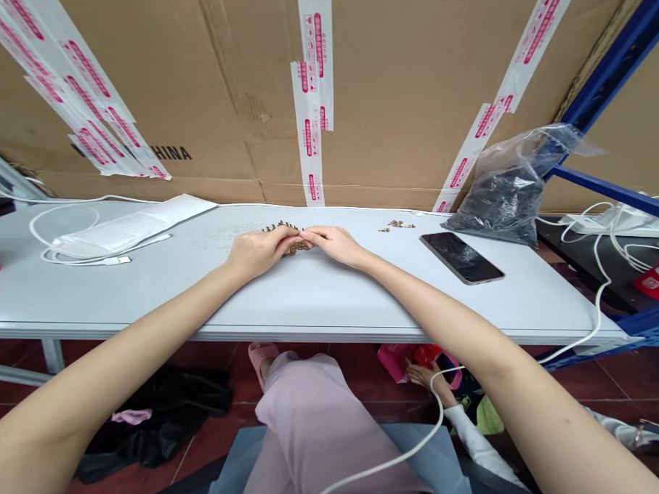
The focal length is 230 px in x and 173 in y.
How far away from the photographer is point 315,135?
1.459 feet

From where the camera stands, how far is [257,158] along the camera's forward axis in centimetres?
50.4

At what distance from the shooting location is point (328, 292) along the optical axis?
32.5cm

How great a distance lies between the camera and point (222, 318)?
30.4cm

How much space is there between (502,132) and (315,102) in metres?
0.36

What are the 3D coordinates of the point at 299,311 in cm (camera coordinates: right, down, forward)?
(-3.7, 11.0, 30.2)

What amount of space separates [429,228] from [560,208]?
15.61 inches

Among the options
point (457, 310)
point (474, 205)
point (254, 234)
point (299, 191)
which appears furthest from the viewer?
point (299, 191)

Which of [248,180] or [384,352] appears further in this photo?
[384,352]

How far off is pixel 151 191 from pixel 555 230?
94.4 centimetres

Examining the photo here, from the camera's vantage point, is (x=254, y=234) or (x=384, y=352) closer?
(x=254, y=234)

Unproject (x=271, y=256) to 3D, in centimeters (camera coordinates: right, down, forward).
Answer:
(-7.7, 1.8, 32.7)

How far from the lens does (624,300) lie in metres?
0.29

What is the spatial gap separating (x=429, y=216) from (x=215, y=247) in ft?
1.51

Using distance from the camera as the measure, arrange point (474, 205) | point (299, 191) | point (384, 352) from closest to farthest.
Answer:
point (474, 205) → point (299, 191) → point (384, 352)

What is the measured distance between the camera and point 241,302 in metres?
0.32

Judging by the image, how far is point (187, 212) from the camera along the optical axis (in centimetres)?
54.3

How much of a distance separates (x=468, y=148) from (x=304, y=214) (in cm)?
39.0

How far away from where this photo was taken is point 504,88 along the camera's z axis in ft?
1.11

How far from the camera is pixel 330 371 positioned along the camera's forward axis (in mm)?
470

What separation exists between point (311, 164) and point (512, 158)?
1.265 feet

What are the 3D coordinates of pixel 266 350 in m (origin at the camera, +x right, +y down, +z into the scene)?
(-0.215, 0.480, 0.843)

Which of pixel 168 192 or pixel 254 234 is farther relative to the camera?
pixel 168 192
